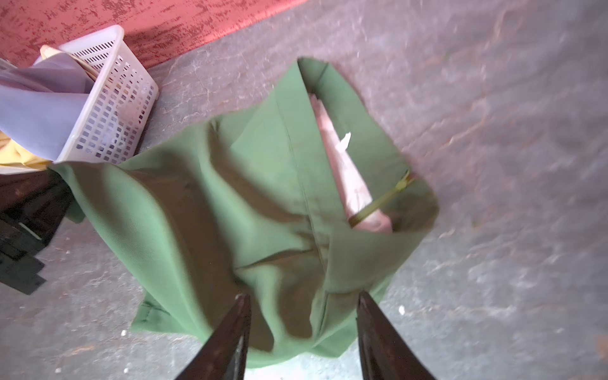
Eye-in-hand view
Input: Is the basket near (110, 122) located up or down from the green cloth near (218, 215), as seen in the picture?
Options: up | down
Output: up
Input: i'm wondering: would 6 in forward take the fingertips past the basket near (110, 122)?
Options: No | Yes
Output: No
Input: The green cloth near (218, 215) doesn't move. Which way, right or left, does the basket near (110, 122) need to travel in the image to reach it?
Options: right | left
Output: right
